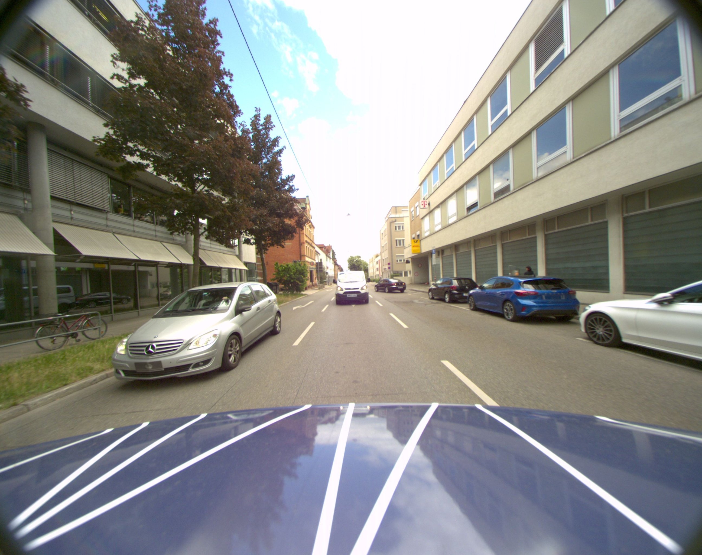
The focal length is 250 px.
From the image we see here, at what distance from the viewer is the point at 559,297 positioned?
693cm

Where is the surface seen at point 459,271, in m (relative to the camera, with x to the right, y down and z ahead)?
(9.40, -0.72, 21.56)

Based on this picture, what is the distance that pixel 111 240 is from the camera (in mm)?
10725

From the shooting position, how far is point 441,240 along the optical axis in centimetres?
2285

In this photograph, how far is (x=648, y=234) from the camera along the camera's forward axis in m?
7.83

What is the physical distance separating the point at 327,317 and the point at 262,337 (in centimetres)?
471

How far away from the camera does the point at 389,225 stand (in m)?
43.0

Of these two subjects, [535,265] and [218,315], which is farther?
[535,265]

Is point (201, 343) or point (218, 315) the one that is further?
point (218, 315)

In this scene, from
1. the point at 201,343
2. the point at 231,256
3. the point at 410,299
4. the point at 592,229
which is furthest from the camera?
the point at 231,256

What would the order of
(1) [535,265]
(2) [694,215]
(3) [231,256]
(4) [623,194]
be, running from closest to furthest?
(2) [694,215] → (4) [623,194] → (1) [535,265] → (3) [231,256]

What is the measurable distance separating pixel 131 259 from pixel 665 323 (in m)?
16.1

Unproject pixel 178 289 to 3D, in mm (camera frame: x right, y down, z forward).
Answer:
(-11026, 593, 15662)

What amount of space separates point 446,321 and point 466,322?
2.21 ft

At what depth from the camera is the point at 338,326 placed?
336 inches

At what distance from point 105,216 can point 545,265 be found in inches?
805

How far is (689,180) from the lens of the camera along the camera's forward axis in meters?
6.80

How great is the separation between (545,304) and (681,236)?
445 centimetres

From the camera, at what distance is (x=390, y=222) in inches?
1677

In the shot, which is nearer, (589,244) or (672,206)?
(672,206)

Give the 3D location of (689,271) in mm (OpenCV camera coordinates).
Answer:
(9513, -248, 6949)

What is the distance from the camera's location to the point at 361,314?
1085 centimetres

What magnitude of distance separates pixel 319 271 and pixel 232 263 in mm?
27768
